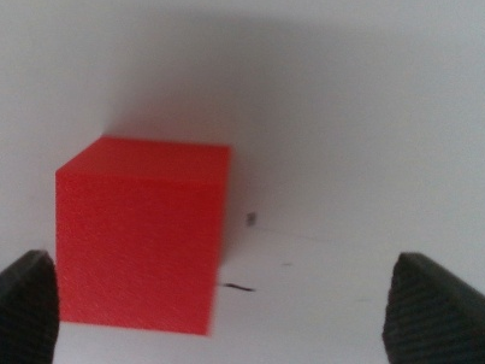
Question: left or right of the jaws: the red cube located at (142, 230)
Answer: left

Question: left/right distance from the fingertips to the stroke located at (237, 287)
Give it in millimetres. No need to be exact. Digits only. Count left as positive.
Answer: -11

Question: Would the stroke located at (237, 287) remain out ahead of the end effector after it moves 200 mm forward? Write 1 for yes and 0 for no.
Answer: 0

